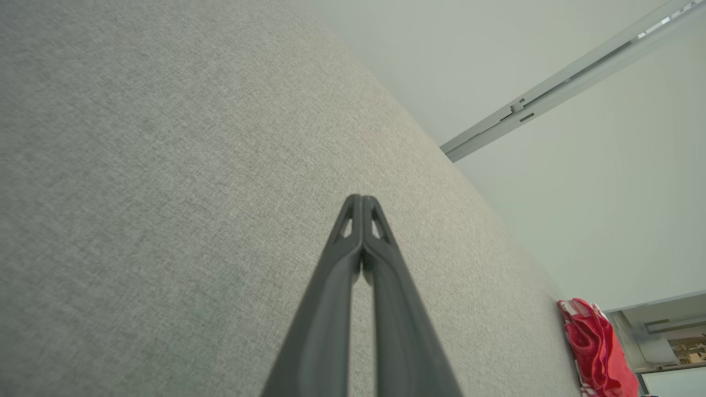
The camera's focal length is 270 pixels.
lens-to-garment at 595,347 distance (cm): 38.8
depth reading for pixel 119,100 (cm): 13.5
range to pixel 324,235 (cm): 18.5
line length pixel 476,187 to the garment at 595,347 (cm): 50.2
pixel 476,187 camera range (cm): 82.4
